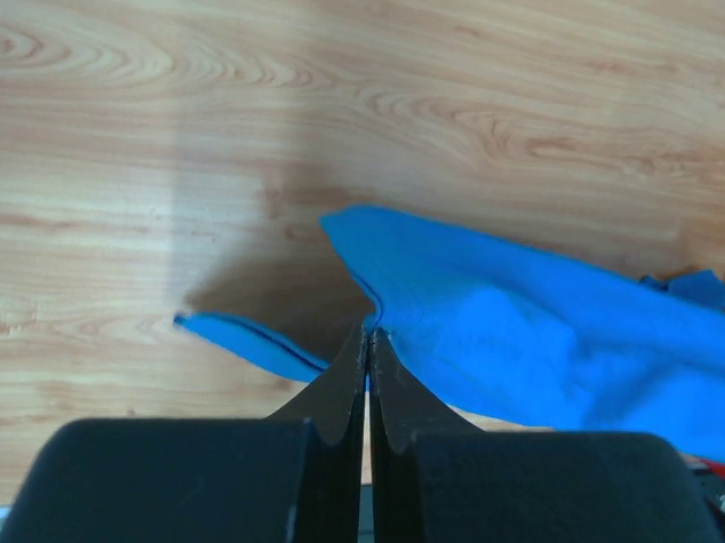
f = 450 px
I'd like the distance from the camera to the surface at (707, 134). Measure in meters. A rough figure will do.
Maybe 0.45 m.

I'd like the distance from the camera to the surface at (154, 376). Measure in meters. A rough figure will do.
Maybe 0.39 m.

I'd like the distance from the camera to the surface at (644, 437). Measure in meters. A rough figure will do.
Maybe 0.03 m.

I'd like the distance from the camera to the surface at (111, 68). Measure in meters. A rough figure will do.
Maybe 0.32 m.

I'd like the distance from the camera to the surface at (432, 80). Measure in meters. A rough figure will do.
Maybe 0.37 m.

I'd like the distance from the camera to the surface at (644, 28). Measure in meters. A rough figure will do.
Maybe 0.41 m.

